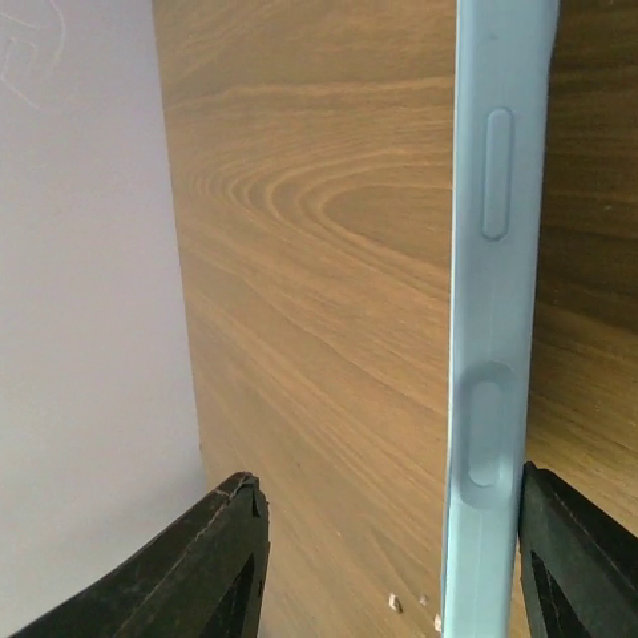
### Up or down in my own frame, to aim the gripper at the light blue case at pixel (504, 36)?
Go up.

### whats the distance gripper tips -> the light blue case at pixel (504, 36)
Close to 0.080 m.

